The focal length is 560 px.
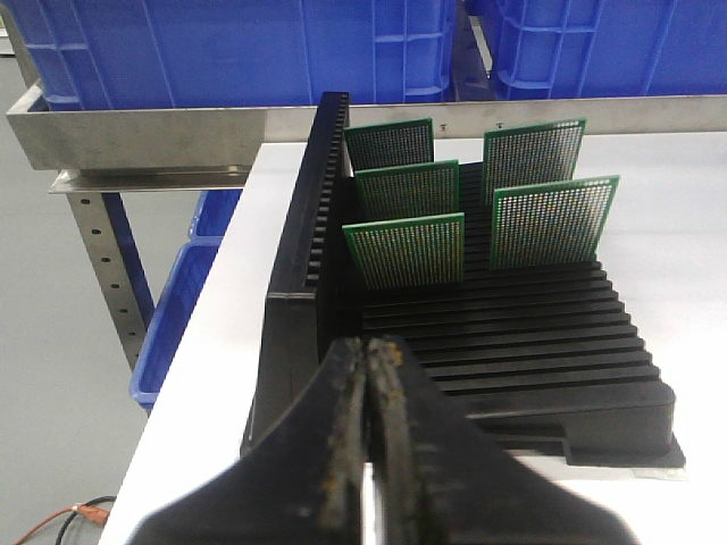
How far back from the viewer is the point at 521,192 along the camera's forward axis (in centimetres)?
28.1

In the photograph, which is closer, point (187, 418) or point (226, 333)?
point (187, 418)

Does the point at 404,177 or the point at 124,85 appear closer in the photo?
the point at 404,177

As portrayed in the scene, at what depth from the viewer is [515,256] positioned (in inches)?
12.92

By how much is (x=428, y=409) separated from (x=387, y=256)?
214 mm

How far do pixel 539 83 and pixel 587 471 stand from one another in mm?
400

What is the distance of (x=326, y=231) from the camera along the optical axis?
0.27 meters

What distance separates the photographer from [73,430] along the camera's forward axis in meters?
1.14

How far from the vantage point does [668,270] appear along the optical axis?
0.38m

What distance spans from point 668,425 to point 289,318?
17.6 centimetres

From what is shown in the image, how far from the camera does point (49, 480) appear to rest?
41.14 inches

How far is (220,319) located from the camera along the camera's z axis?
35.2 centimetres

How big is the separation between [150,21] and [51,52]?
0.351ft

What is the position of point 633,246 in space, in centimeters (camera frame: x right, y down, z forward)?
(19.4, 0.0, 40.6)

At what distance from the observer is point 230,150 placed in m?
0.59

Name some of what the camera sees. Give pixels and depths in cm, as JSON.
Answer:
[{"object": "rack", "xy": [500, 329], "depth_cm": 29.6}]

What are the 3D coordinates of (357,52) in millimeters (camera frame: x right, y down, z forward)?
(-7, -184, 529)

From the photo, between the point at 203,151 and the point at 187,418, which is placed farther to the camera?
the point at 203,151
